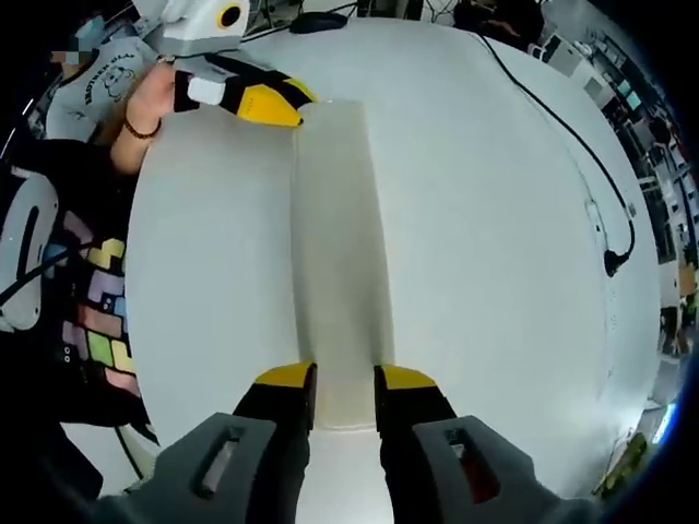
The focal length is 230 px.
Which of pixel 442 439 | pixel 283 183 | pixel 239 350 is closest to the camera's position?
pixel 442 439

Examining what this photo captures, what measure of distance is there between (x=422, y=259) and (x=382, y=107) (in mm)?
155

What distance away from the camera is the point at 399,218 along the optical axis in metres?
0.166

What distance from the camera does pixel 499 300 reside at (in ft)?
0.502

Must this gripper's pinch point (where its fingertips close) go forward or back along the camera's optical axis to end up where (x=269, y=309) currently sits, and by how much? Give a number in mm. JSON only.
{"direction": "forward", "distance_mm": 27}

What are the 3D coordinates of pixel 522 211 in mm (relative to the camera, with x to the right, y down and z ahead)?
(166, -48, 167)

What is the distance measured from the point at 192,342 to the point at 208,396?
4.8 centimetres

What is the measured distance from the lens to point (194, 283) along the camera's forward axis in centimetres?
15.9

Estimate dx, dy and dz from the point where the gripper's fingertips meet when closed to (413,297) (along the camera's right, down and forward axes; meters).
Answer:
(0.035, -0.031, 0.028)

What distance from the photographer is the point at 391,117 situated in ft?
0.609

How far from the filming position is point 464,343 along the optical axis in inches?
5.83

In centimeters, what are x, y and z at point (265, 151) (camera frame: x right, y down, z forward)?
(-7.2, -9.9, 18.0)

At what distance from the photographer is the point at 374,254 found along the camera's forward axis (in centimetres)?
12.9

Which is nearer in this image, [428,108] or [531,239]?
[531,239]

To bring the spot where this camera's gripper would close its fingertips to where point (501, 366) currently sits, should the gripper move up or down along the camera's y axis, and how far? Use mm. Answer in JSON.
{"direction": "down", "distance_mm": 30}

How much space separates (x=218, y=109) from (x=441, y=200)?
0.861ft

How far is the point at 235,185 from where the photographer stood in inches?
6.85

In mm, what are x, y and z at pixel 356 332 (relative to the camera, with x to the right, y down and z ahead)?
(5, 38, 122)

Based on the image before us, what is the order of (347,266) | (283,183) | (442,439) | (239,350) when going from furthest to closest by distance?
1. (283,183)
2. (239,350)
3. (347,266)
4. (442,439)

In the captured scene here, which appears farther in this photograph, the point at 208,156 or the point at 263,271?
the point at 208,156

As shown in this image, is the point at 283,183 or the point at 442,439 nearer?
the point at 442,439

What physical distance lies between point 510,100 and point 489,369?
337 millimetres

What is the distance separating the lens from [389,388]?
0.082 metres

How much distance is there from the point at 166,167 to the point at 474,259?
12.59 inches

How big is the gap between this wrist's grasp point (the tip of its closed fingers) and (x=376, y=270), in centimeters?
5.1

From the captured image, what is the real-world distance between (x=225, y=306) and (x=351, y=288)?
0.101 metres

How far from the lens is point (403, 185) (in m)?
0.171
